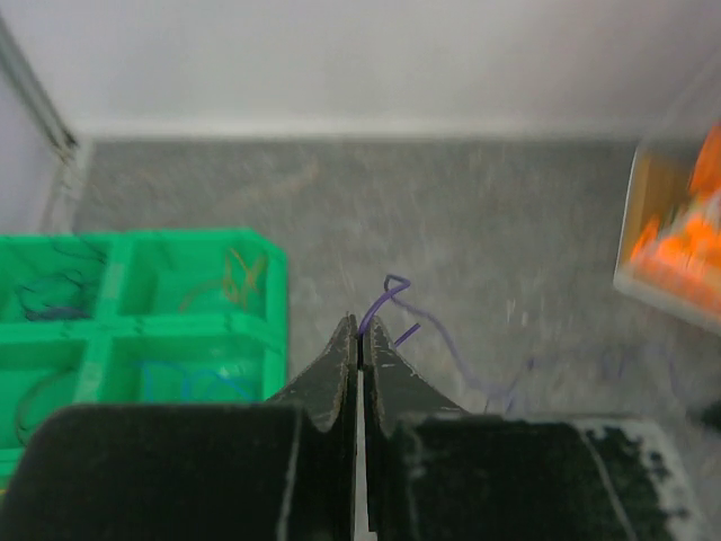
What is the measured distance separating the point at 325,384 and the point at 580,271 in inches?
25.17

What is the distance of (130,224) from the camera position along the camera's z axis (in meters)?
0.604

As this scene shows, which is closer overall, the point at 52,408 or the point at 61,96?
the point at 52,408

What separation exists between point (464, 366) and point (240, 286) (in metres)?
0.295

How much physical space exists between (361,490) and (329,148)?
683 millimetres

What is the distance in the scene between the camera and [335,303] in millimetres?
572

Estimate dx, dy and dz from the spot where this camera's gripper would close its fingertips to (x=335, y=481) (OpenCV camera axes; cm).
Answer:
(-0.2, 0.6, -9.6)

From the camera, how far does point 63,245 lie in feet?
1.627

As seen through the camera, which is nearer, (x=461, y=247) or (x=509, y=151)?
(x=461, y=247)

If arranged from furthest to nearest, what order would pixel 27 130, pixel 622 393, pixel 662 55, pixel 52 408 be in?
pixel 662 55, pixel 27 130, pixel 622 393, pixel 52 408

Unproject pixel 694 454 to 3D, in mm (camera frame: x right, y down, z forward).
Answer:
(392, 219, 524)

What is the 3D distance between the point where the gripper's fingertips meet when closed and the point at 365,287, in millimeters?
440

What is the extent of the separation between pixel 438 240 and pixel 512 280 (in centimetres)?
11.7

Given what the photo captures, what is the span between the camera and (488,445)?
3.2cm

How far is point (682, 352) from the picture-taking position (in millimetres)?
588

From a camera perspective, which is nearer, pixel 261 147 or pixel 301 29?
pixel 301 29

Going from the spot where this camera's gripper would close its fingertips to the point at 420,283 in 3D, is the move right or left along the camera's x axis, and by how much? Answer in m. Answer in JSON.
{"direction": "right", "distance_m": 0.075}

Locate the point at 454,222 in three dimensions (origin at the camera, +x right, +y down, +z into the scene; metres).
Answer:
(0.131, -0.074, 0.665)

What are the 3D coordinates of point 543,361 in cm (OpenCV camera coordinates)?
(22.4, 11.4, 56.0)

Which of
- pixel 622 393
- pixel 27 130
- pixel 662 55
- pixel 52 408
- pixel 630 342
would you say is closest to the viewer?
pixel 52 408

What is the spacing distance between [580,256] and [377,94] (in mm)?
404

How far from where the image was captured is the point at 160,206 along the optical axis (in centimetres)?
62.5

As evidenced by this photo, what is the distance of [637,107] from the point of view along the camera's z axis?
0.795 metres

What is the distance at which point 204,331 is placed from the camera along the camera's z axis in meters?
0.449

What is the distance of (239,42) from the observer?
0.612 metres

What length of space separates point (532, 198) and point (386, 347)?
0.661m

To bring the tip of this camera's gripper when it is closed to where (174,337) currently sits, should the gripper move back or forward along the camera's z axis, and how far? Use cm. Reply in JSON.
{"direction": "forward", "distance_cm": 30.2}
